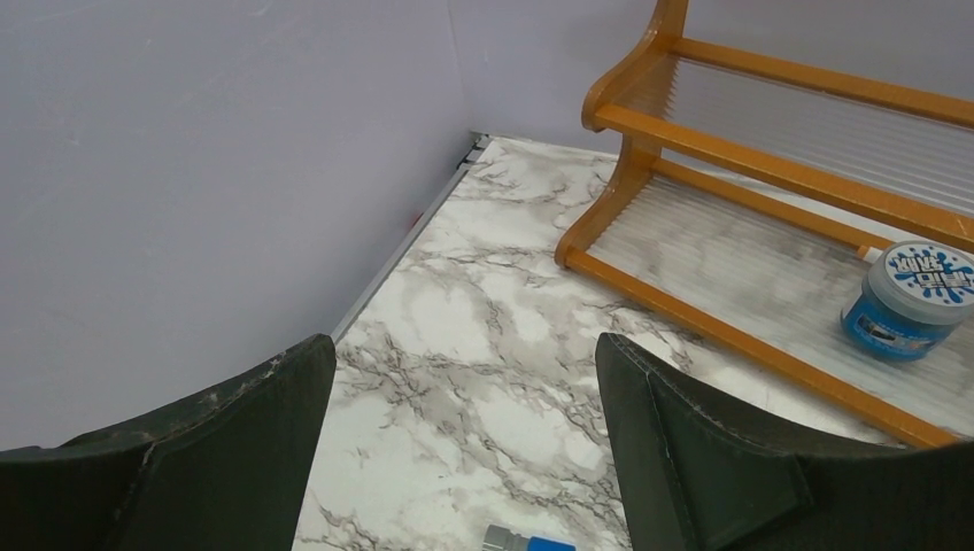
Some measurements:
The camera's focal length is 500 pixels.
Along the gripper's pointing direction, how far is the fingertip plane from the blue jar located at [911, 307] (centimeters)?
Estimated 12.3 centimetres.

Should you shift left or right to be lined up with the blue jar located at [911, 307]?
Confirmed: right.

